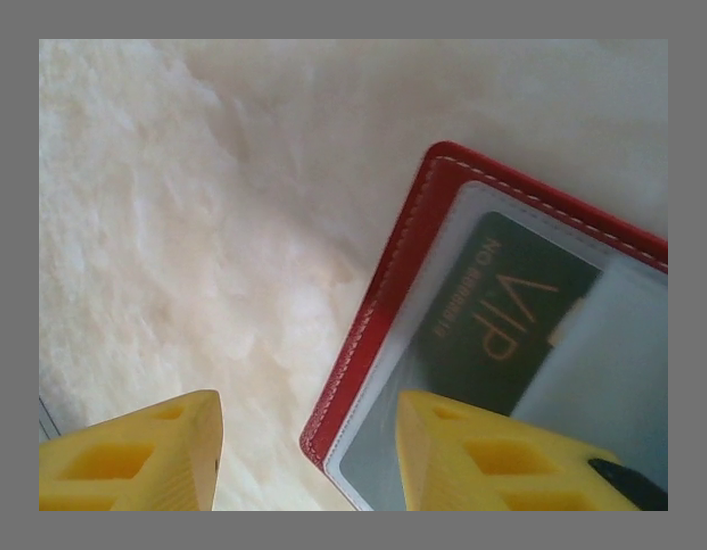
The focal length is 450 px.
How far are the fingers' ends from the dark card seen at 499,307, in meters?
0.045 metres.

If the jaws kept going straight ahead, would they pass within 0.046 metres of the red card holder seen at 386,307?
Yes.

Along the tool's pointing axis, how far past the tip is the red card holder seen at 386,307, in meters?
0.026 metres.

